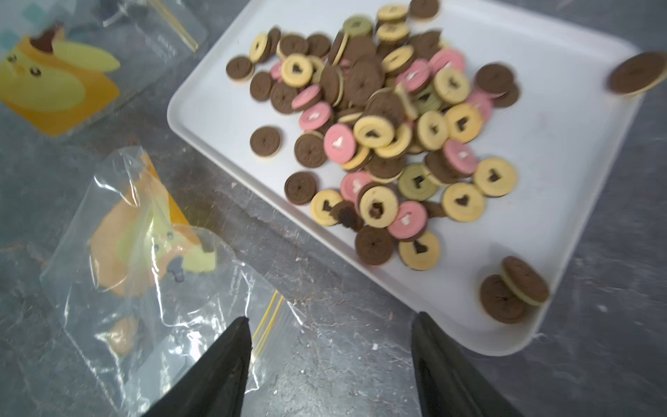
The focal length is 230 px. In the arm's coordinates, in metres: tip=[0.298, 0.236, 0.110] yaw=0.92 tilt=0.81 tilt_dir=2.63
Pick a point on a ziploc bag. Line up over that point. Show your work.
Ziploc bag: pixel (147, 284)
Where the gripper would land: (347, 313)
Gap right in the picture: about -0.191 m
Gap up in the picture: about 0.019 m
Picture right, in the arm's axes = (cos(yaw), sin(yaw)) = (cos(0.92), sin(0.92)) = (0.606, 0.796)
Picture up, in the arm's axes = (-sin(yaw), cos(yaw)) = (-0.796, 0.606)
Move = gap right * picture right + gap up * picture up = -0.191 * (0.606, 0.796) + 0.019 * (-0.796, 0.606) = (-0.131, -0.141) m
New position = tip + move = (0.298, 0.236) + (-0.131, -0.141) = (0.167, 0.095) m
Length of the move = sqrt((-0.131)^2 + (-0.141)^2) = 0.192 m
Already lined up (within 0.02 m)? 0.192 >= 0.02, so no
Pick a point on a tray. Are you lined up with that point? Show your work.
Tray: pixel (559, 133)
Where the gripper would land: (347, 313)
Gap right in the picture: about 0.184 m
Gap up in the picture: about 0.133 m
Picture right, in the arm's axes = (cos(yaw), sin(yaw)) = (cos(0.92), sin(0.92)) = (0.606, 0.796)
Picture up, in the arm's axes = (-sin(yaw), cos(yaw)) = (-0.796, 0.606)
Move = gap right * picture right + gap up * picture up = 0.184 * (0.606, 0.796) + 0.133 * (-0.796, 0.606) = (0.006, 0.227) m
New position = tip + move = (0.298, 0.236) + (0.006, 0.227) = (0.304, 0.463) m
Length of the move = sqrt(0.006^2 + 0.227^2) = 0.227 m
Lined up (within 0.02 m)? 0.227 >= 0.02, so no
